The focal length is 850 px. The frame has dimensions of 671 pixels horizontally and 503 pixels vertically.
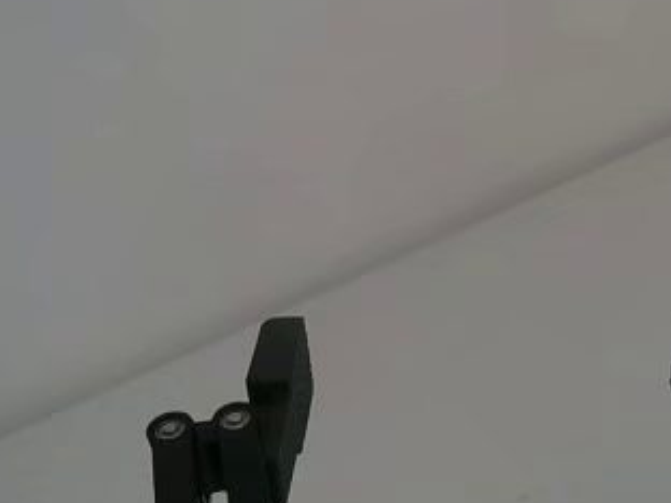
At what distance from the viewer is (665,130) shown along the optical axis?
1.552 feet

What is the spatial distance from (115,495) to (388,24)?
0.781ft

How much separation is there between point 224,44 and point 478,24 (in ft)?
0.403

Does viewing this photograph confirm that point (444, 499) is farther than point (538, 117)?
No

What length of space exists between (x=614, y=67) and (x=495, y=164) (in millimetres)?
85

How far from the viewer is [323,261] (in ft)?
1.424

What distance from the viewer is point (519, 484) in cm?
28.7

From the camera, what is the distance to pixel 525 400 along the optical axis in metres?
0.320

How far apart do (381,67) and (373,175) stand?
2.13 inches

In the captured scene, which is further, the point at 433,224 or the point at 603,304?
the point at 433,224

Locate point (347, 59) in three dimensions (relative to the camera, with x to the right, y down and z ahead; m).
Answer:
(0.006, -0.089, 0.393)

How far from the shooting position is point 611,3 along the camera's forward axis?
1.397 feet

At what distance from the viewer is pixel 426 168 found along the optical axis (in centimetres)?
43.1

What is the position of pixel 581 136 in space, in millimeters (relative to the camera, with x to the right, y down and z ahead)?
(136, -64, 454)

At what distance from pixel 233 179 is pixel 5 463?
16.3cm

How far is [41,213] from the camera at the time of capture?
1.245 ft

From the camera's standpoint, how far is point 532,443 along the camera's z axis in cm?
30.0

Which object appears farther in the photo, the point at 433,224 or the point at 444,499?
the point at 433,224

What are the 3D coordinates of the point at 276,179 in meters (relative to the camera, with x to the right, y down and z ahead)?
(-0.027, -0.034, 0.407)

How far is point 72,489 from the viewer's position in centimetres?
37.8

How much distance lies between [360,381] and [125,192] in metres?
0.132
